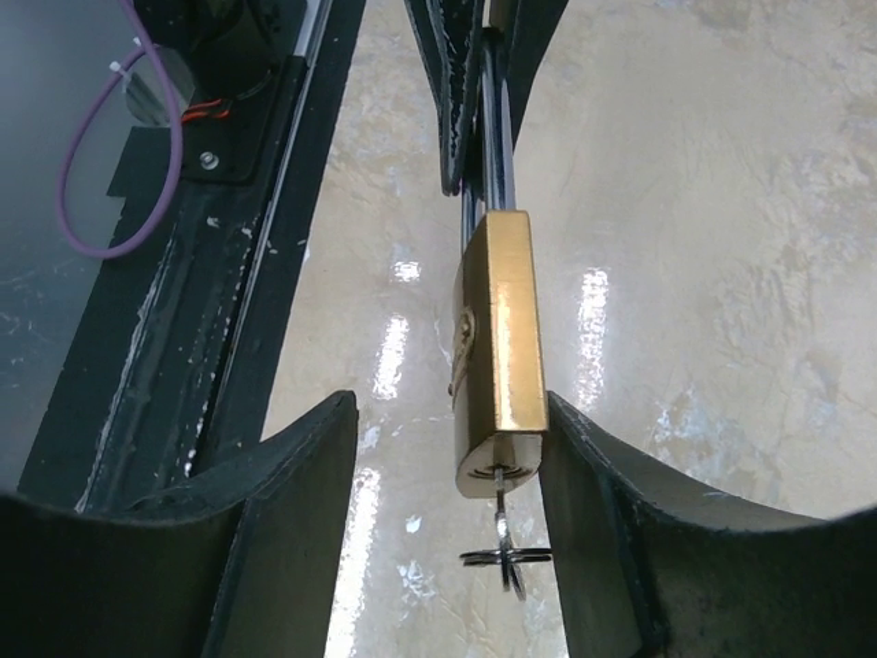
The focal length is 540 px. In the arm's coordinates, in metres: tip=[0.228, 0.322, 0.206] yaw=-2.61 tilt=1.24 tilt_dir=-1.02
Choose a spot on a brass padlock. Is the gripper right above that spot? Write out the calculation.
Brass padlock: pixel (498, 384)
Spot straight below the gripper: (470, 478)
Gap right in the picture ~ 0.014 m
Gap up in the picture ~ -0.012 m (measured in the arm's xy plane; from this camera angle, the point appears above the landing spot)
Picture right, in the arm's axes = (cos(yaw), sin(yaw)) = (cos(-2.61), sin(-2.61)) = (-0.862, -0.507)
Picture up, in the arm's axes = (-sin(yaw), cos(yaw)) = (0.507, -0.862)
Move = gap right * picture right + gap up * picture up = 0.014 * (-0.862, -0.507) + (-0.012) * (0.507, -0.862) = (-0.018, 0.003) m
Target = tip + move = (0.228, 0.322) + (-0.018, 0.003) = (0.210, 0.325) m
Distance to move = sqrt((-0.018)**2 + 0.003**2) = 0.018 m
Lined up (within 0.02 m)? 0.018 < 0.02, so yes
